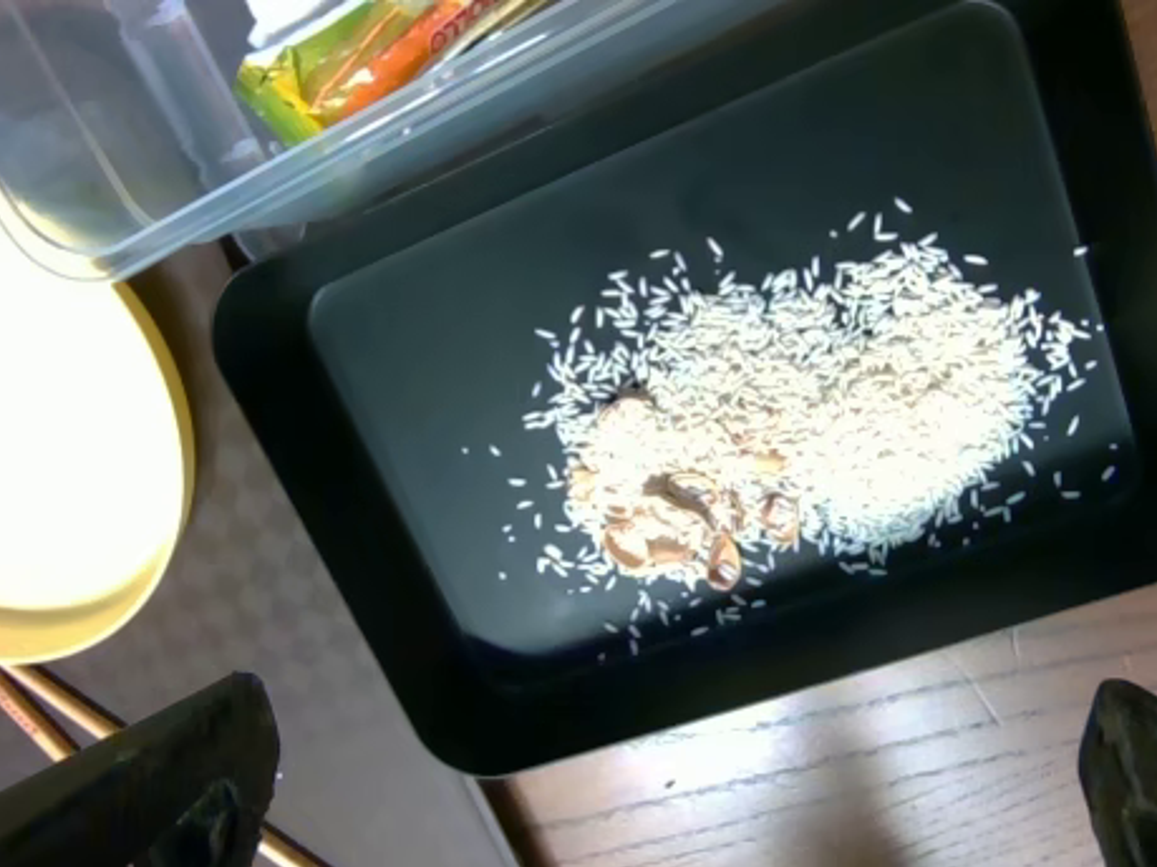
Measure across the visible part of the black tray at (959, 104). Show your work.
True span ≈ 20.3 cm
Opposite edges: (638, 83), (817, 681)
Apparent span = √((817 - 638)² + (681 - 83)²) = 624 px
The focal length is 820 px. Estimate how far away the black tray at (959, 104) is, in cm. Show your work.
Distance from the camera = focal length · true span / apparent span = 820 · 20.3 / 624 = 26.7 cm
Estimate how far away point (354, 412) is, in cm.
29.1
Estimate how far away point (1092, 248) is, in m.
0.250
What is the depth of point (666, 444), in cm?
28.1
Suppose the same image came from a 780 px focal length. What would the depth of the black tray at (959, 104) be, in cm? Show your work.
Distance from the camera = focal length · true span / apparent span = 780 · 20.3 / 624 = 25.4 cm
